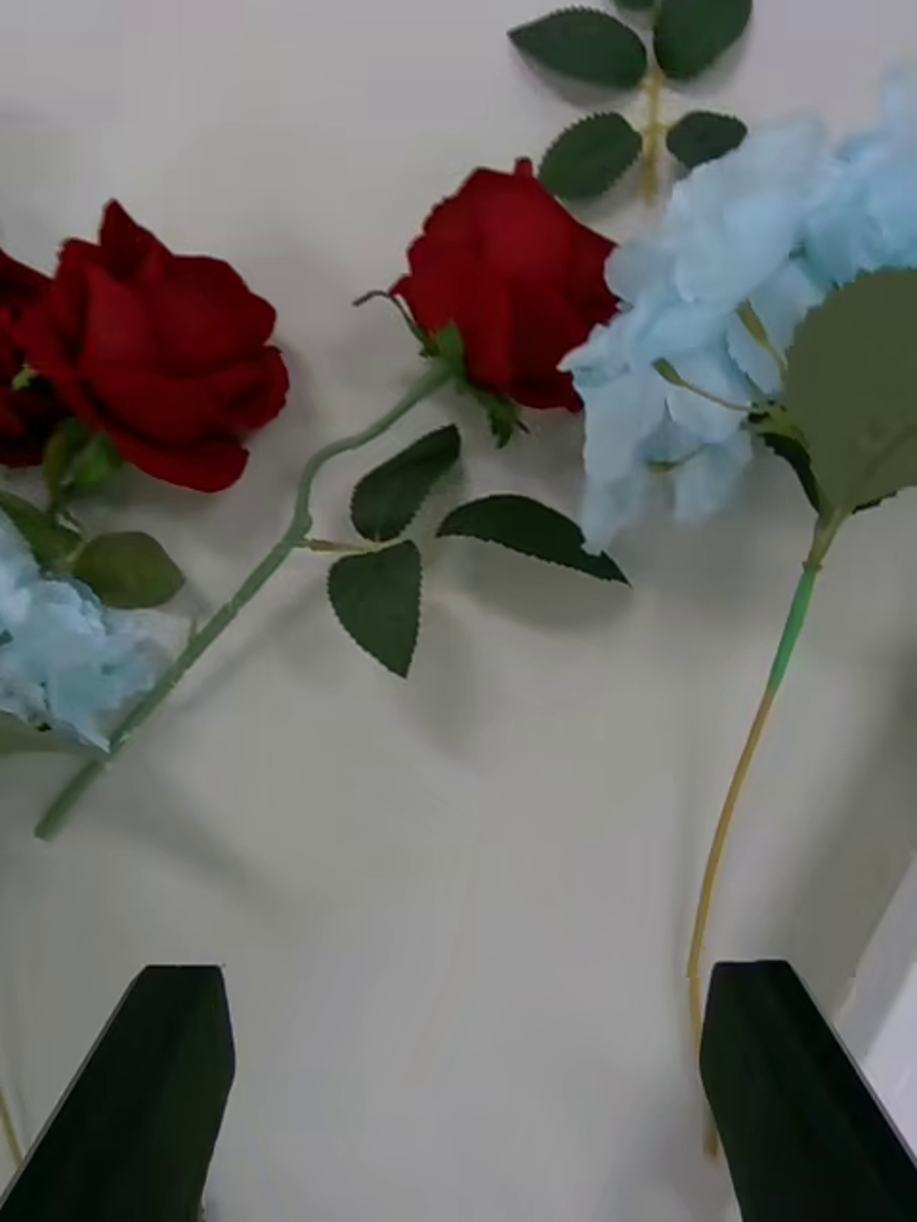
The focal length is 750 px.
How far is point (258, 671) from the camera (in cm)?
29.6
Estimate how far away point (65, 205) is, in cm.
33.9
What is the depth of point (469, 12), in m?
0.312
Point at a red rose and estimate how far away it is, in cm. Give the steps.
Position in the image: (505, 289)
Edge pixels: (462, 354), (586, 227)
Span in the image = √((586 - 462)² + (354 - 227)²) = 177 px
Real span ≈ 5.6 cm
Depth = focal length × real span / span in the image = 750 × 5.6 / 177 = 23.7 cm
